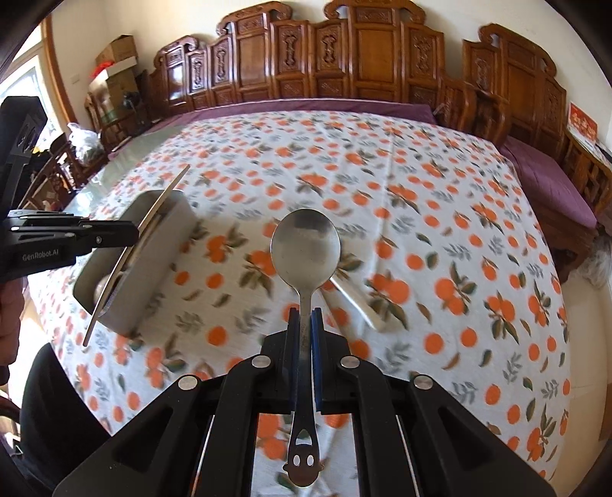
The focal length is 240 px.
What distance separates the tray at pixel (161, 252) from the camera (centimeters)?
about 25.5 centimeters
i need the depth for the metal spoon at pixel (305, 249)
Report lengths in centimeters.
about 14.3 centimeters
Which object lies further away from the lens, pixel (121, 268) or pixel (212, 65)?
pixel (212, 65)
